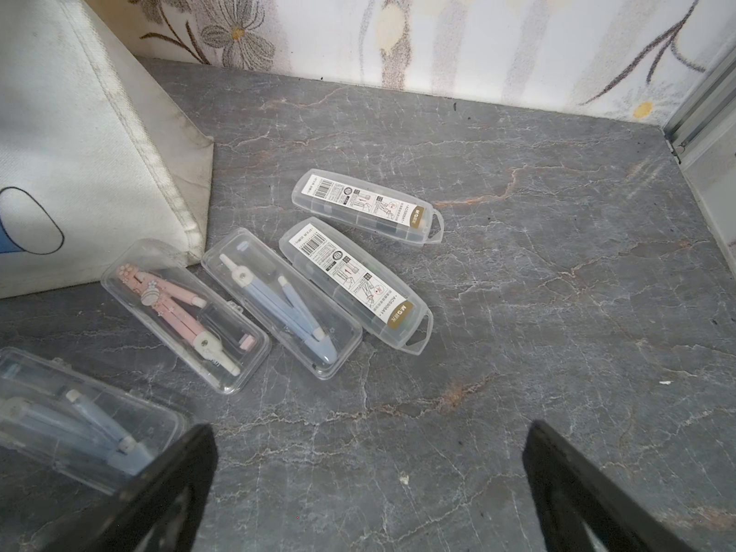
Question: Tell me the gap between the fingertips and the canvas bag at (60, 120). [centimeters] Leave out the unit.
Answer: 24.5

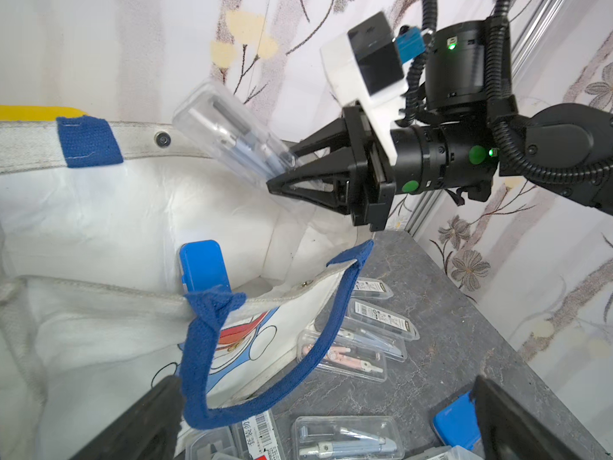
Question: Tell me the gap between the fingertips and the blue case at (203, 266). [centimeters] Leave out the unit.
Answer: 28.9

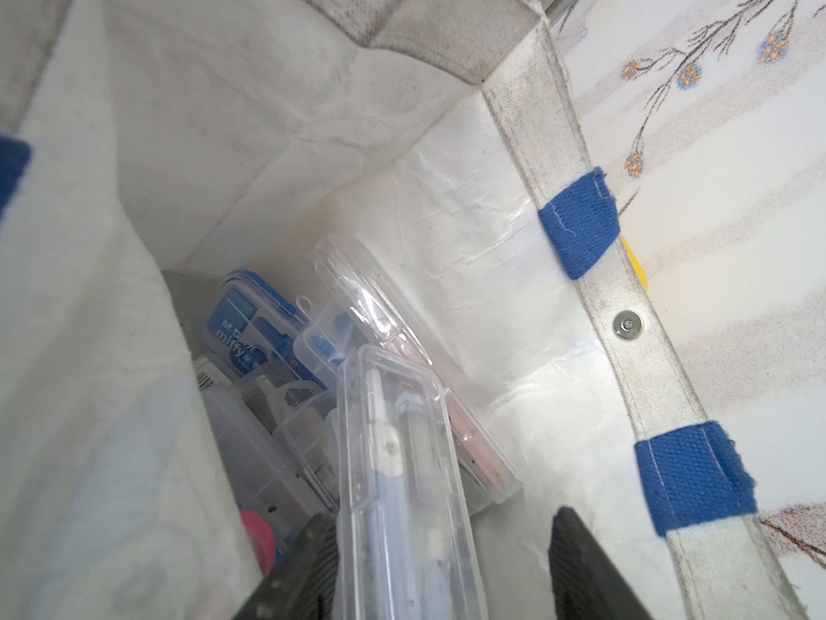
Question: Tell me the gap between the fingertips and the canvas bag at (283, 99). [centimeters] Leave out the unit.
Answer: 12.0

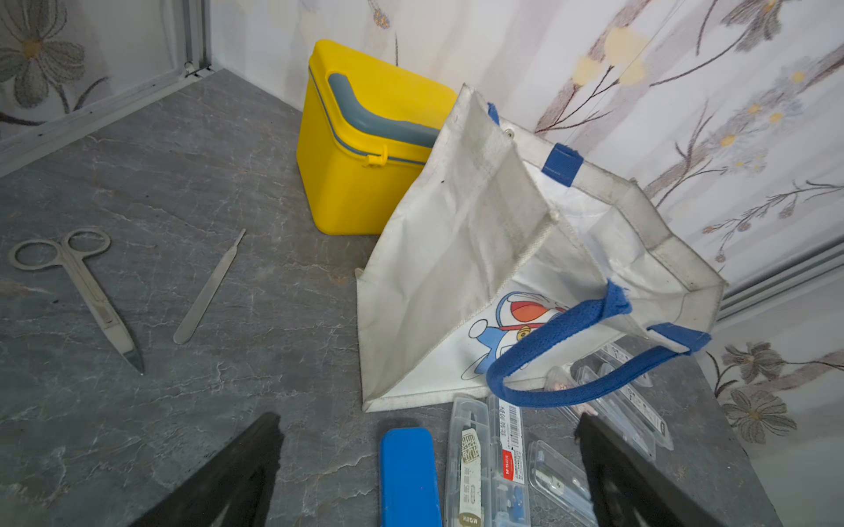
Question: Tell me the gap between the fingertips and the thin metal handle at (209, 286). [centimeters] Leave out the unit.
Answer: 26.2

